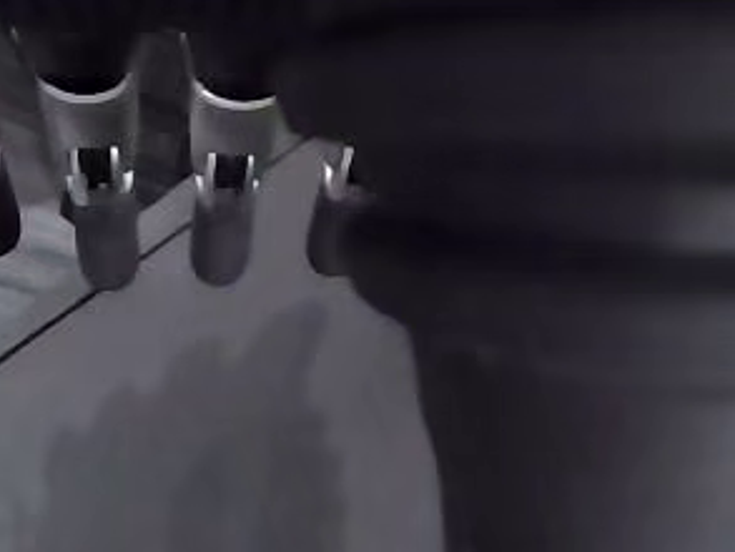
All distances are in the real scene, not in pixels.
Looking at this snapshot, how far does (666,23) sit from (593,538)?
34mm

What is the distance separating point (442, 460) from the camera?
0.212 ft

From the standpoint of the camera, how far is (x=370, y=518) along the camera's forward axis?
0.580 ft

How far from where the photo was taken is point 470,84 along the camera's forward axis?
1.93 inches

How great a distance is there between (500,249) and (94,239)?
0.357 ft

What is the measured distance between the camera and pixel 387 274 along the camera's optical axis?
58mm

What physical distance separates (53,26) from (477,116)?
4.7 centimetres

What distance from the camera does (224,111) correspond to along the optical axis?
0.394 feet

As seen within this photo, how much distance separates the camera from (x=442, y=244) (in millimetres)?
55

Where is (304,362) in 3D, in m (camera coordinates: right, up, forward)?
(-0.018, -0.025, 0.212)

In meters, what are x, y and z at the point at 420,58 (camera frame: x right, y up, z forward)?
(0.003, 0.013, 0.050)

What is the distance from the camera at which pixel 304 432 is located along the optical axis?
0.661 ft

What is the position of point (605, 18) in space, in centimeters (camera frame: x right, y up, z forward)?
(1.2, 1.4, 4.6)

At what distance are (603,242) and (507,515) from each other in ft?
0.07

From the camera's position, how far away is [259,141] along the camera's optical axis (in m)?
0.13

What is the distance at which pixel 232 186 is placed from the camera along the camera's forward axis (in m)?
0.15
